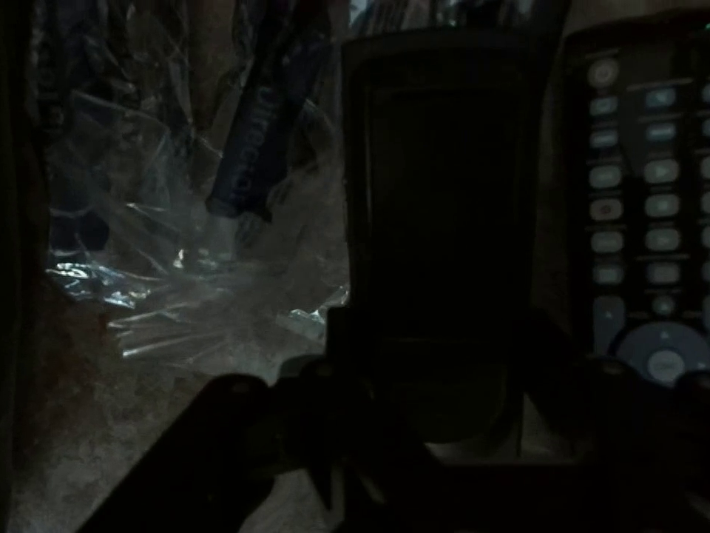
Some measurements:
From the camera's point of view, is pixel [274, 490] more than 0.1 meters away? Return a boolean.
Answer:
True
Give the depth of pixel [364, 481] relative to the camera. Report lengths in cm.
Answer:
9 centimeters
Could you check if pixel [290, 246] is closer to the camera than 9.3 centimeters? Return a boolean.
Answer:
False
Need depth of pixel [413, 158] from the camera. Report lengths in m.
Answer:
0.14 meters
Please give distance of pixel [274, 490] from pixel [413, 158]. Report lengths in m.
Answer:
0.15 meters
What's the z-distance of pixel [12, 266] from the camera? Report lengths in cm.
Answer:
24 centimeters
